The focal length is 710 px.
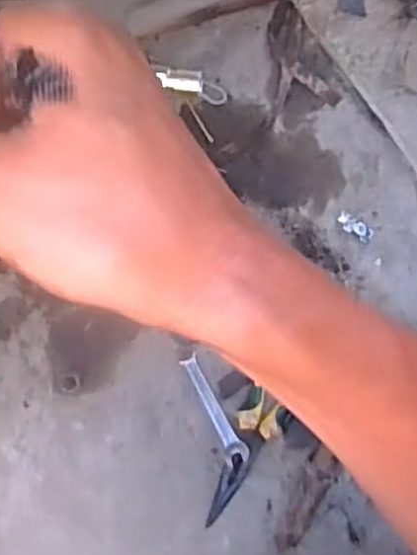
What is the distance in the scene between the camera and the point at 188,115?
0.704 metres

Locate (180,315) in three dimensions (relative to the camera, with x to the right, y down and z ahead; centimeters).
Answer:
(-0.8, 1.1, 21.2)

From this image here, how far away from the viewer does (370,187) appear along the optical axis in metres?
0.675

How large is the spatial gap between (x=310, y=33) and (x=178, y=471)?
44.7 centimetres

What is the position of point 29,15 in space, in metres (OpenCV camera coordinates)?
(-0.050, -0.074, 0.204)

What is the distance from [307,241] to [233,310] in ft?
1.570

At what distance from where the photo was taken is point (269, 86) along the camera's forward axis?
2.307ft

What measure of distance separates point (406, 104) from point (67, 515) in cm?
50.0

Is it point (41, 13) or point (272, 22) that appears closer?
point (41, 13)

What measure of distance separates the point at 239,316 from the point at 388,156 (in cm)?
51.0

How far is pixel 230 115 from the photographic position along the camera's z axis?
0.703m

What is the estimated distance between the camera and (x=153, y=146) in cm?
20.6

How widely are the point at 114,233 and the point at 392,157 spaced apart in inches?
20.69

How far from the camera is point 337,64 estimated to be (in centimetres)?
69.5

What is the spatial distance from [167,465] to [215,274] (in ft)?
1.567

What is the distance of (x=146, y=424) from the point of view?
0.657m

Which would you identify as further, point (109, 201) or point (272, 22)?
point (272, 22)

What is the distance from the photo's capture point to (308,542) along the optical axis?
62.6cm

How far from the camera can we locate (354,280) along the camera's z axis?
66.6 cm

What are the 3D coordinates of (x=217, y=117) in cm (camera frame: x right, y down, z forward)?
(1.1, -16.1, 70.4)
